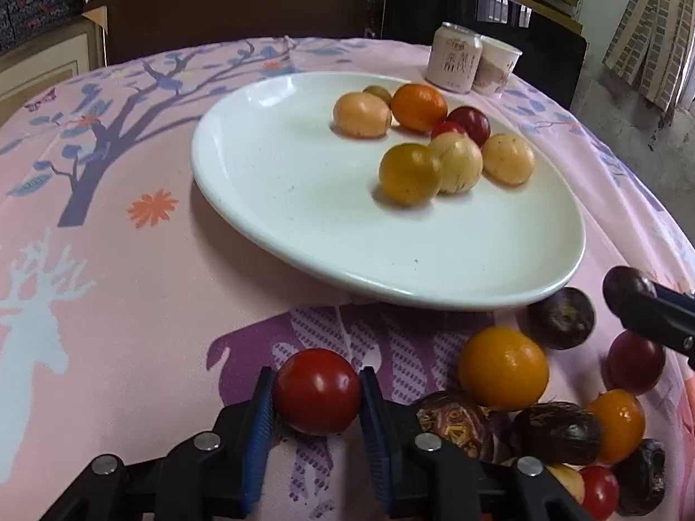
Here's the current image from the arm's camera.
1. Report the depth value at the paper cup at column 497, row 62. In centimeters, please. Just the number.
33.0
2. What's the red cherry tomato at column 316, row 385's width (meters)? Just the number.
0.029
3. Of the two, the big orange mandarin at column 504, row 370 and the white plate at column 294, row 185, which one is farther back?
white plate
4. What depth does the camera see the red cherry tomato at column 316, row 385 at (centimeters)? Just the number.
10.5
